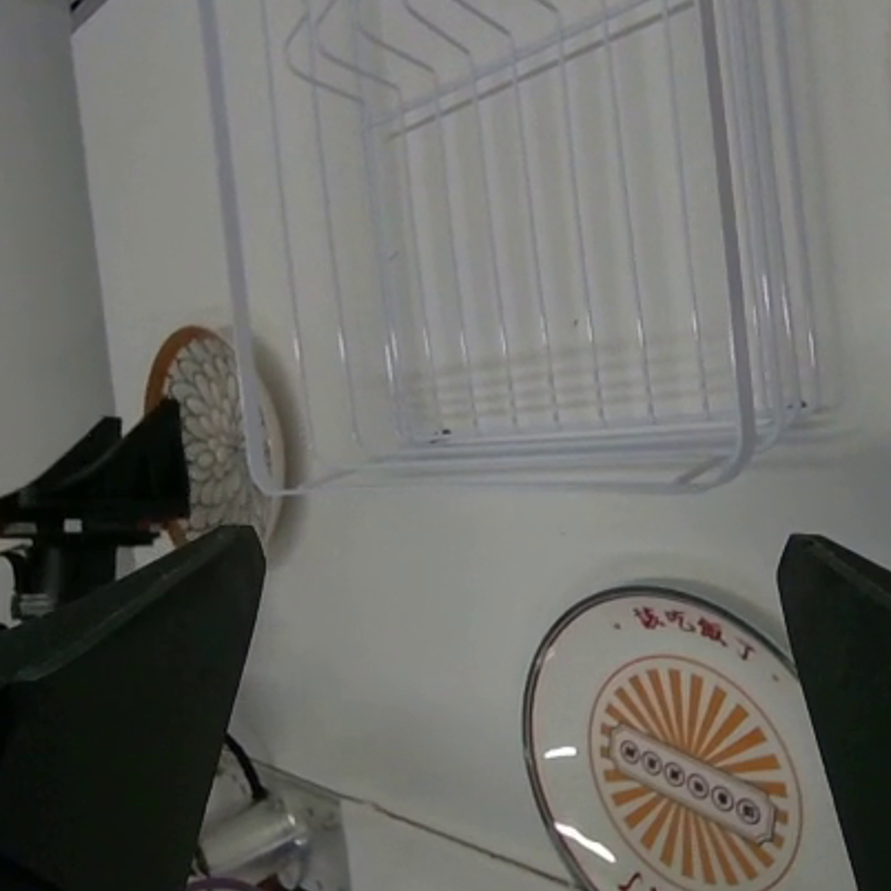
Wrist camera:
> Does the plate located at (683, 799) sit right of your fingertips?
yes
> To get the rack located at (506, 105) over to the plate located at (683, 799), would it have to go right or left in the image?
right
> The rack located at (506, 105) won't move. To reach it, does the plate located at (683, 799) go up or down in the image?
up
